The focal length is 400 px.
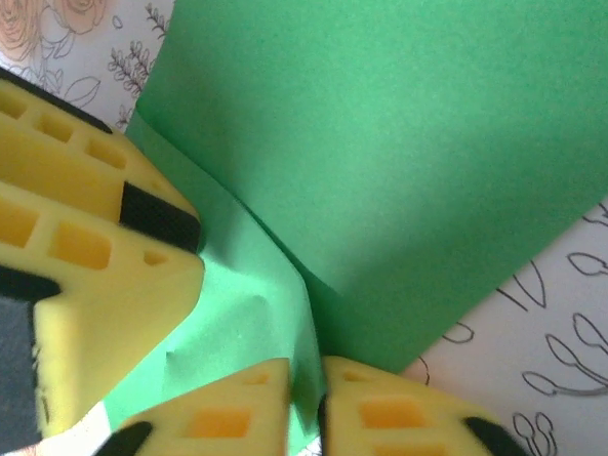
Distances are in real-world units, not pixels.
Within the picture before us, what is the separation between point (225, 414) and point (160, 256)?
34 mm

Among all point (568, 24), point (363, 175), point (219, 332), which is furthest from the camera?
point (219, 332)

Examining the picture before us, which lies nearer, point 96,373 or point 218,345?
point 96,373

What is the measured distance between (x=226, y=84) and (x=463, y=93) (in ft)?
0.178

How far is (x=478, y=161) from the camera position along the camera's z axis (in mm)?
70

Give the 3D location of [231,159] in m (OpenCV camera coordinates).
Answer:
(-0.018, -0.017, 0.098)

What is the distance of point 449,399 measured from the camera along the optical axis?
0.068 metres

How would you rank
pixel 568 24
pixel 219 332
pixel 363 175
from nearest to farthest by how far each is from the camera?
pixel 568 24, pixel 363 175, pixel 219 332

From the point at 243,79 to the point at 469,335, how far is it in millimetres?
73

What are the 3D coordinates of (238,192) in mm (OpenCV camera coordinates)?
(-16, -9, 98)

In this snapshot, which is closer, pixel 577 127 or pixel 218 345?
pixel 577 127

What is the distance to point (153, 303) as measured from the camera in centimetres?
8.0

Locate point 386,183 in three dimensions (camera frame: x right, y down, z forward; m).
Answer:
(0.016, -0.009, 0.080)

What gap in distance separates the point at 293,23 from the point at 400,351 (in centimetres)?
7.3

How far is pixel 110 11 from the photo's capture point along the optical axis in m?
0.112

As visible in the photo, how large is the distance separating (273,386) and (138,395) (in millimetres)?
81

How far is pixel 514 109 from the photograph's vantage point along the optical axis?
0.066 metres

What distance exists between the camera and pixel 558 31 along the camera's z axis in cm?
6.1

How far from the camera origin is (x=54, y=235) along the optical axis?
0.069 metres

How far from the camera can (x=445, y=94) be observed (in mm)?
71

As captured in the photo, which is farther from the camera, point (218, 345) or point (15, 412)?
point (218, 345)

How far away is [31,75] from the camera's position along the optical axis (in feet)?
0.454

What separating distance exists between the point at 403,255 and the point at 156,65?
82 millimetres
